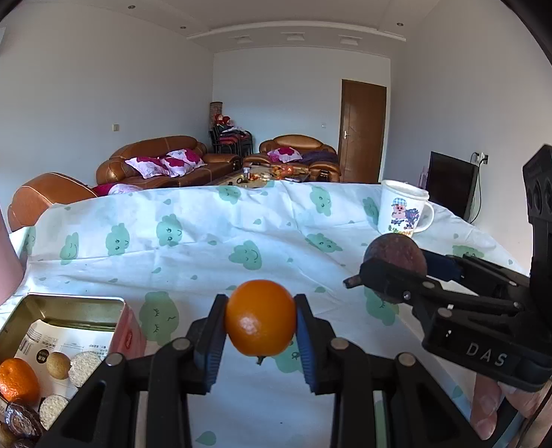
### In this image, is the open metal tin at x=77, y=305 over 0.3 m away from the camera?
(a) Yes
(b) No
b

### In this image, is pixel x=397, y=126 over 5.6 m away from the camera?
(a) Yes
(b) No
b

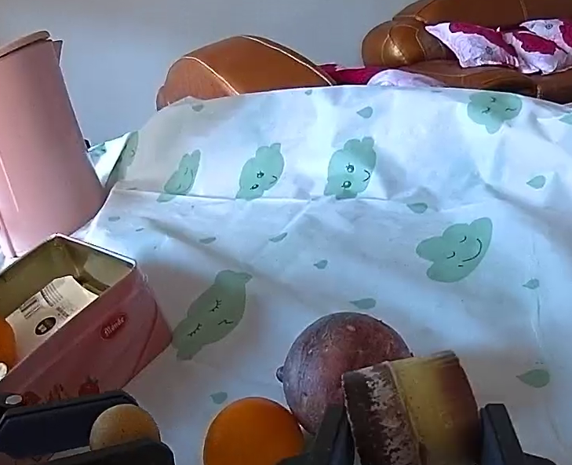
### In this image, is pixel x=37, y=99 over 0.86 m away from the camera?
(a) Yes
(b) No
b

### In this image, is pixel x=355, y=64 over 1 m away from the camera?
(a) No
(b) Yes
b

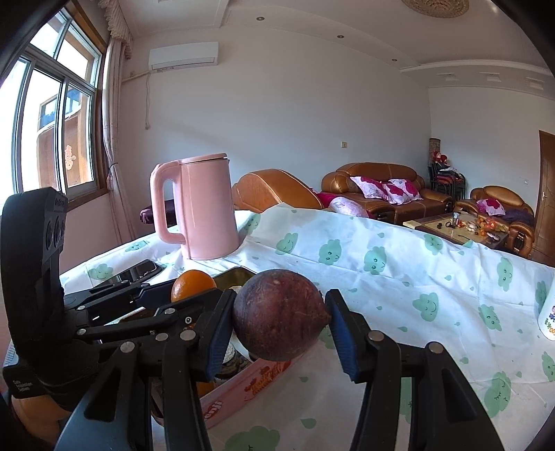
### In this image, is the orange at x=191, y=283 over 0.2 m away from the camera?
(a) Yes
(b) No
b

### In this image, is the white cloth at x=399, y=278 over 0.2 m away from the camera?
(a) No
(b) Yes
b

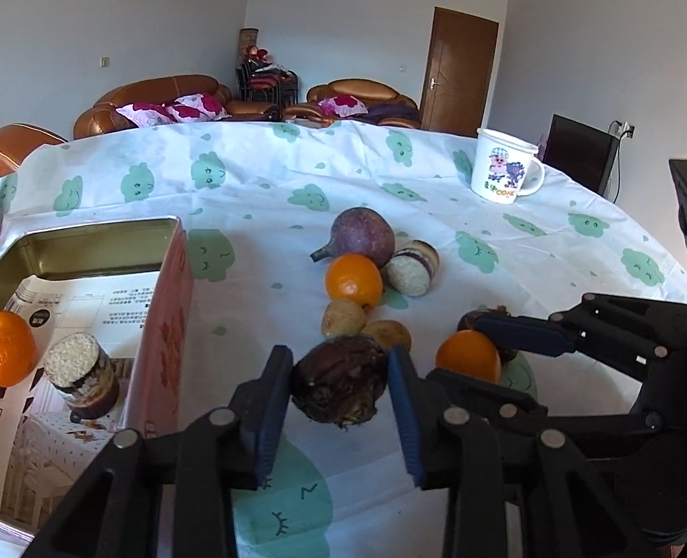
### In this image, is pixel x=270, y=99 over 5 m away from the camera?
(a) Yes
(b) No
b

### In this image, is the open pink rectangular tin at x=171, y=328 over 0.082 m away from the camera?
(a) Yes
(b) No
a

